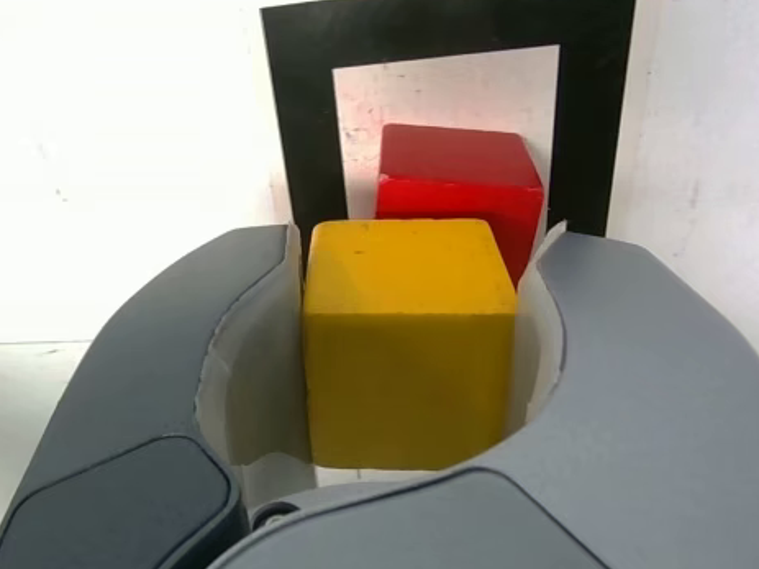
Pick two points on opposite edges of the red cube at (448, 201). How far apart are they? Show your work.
Actual span ≈ 3.9 cm
Opposite edges: (378, 195), (543, 211)
Span in pixels = sqrt((543 - 378)^2 + (211 - 195)^2) = 166 px
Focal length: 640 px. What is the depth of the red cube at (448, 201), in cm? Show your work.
Distance = focal length * actual span / span in pixels = 640 * 3.9 / 166 = 15.0 cm
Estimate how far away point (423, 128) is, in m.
0.186
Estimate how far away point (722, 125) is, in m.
0.177
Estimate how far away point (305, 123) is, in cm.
19.1
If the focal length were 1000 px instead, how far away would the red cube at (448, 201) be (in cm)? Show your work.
Distance = focal length * actual span / span in pixels = 1000 * 3.9 / 166 = 23.5 cm
